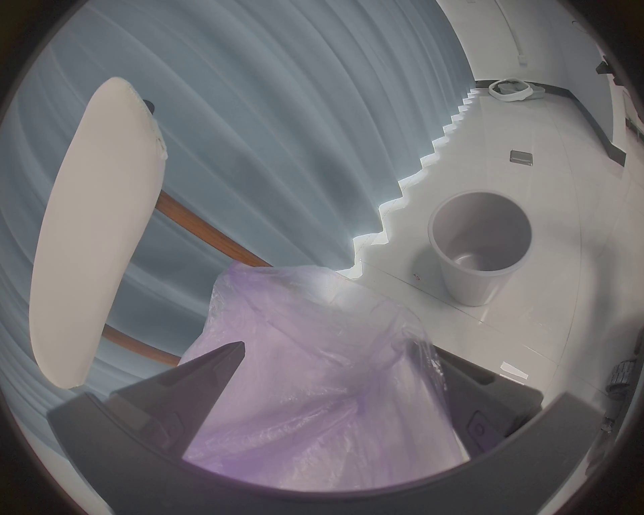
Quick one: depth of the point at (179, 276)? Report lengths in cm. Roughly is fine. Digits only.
37
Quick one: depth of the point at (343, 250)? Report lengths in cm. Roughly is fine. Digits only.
64
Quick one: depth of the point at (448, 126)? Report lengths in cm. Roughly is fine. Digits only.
82
